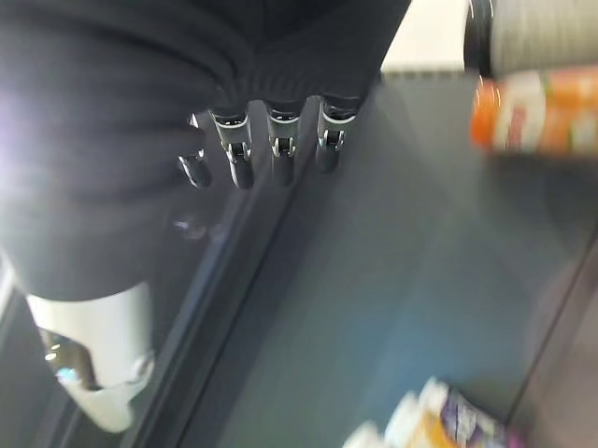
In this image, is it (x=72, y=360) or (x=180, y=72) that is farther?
(x=72, y=360)

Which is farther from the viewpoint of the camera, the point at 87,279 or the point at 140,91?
the point at 87,279

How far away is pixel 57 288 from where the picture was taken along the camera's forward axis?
7.2 centimetres

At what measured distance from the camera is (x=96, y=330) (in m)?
0.118

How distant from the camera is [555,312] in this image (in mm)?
198

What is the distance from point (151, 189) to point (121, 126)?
1.6 cm

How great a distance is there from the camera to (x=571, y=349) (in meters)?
0.187

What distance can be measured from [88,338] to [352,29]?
137mm

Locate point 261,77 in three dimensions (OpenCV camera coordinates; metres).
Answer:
(-0.005, -0.034, 0.062)

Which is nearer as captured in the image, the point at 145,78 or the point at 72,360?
the point at 145,78

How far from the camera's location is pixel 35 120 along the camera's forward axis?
0.043 m

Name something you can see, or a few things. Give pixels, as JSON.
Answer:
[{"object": "orange container", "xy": [537, 112]}]

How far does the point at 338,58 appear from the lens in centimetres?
6.1

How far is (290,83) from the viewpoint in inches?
2.56

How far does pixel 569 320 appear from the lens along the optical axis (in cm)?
19.1

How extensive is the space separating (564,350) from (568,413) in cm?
3.8

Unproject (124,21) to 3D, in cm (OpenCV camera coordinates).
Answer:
(-2.0, -2.7, 3.7)

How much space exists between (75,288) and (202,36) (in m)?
0.065
